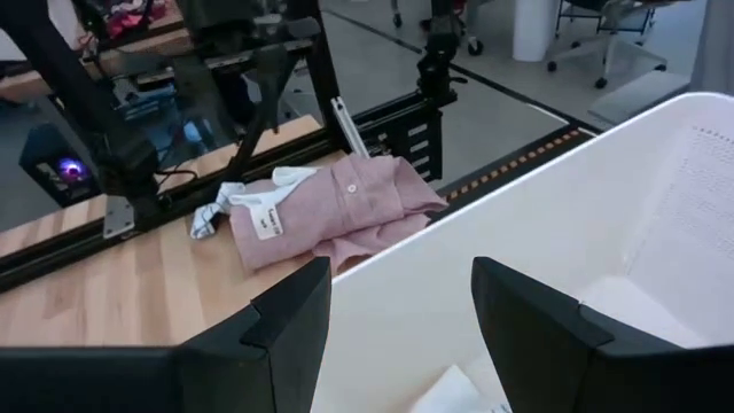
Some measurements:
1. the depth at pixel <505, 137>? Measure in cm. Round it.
204
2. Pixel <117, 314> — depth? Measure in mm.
521
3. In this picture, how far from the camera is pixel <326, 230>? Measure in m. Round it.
0.52
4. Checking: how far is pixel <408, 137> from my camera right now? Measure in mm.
791
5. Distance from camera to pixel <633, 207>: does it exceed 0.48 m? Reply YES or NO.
NO.
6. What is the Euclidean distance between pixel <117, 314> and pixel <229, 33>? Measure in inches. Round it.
17
